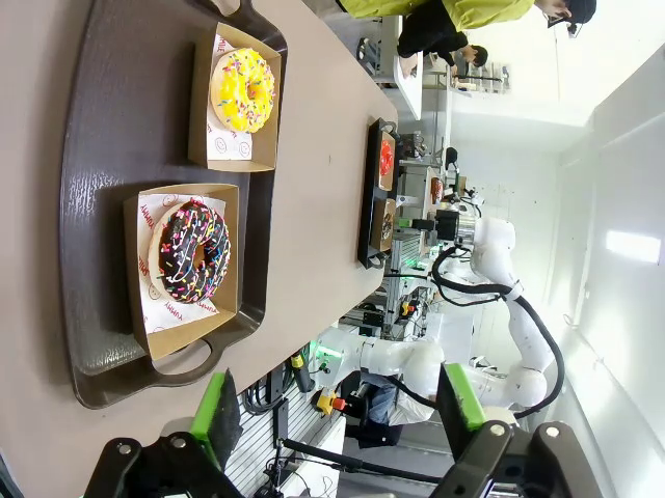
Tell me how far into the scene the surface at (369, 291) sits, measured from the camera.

3.6 feet

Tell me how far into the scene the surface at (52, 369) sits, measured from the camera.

0.7 feet

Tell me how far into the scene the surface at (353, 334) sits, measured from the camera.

3.9 feet

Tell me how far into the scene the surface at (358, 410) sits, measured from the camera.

10.2 feet

